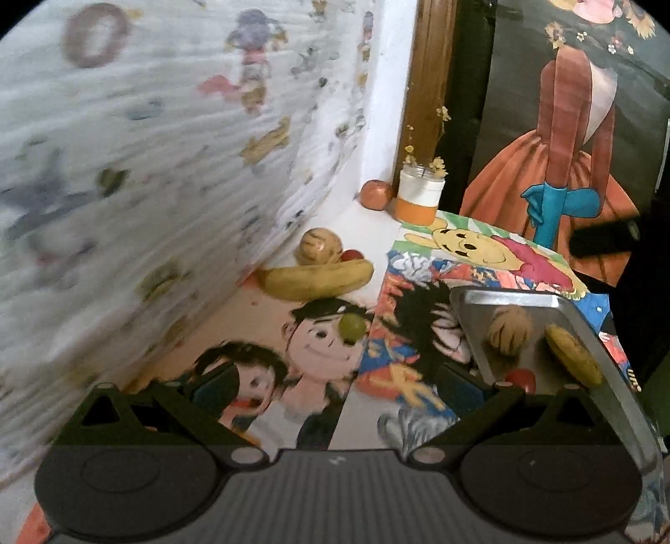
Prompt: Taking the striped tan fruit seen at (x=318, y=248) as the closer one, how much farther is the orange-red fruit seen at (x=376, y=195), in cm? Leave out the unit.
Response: 21.3

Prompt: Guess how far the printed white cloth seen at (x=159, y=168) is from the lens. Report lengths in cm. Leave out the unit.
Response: 14.0

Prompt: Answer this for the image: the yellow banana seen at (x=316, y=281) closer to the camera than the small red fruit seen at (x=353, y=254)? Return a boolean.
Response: True

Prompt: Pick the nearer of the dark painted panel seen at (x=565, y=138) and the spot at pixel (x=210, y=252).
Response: spot at pixel (x=210, y=252)

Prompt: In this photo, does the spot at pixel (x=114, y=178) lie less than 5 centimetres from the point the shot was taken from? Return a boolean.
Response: False

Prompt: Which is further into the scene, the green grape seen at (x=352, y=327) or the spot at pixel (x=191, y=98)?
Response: green grape seen at (x=352, y=327)

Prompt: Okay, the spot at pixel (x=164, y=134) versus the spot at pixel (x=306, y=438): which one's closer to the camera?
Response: spot at pixel (x=164, y=134)

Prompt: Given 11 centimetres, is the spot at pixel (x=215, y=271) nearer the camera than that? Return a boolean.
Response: False

